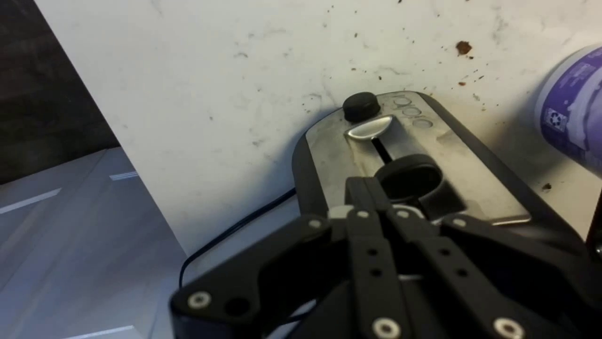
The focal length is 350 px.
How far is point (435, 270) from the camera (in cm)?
8.9
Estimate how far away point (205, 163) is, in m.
0.328
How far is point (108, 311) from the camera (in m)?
0.629
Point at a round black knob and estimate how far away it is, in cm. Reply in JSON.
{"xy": [360, 105], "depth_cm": 26.3}
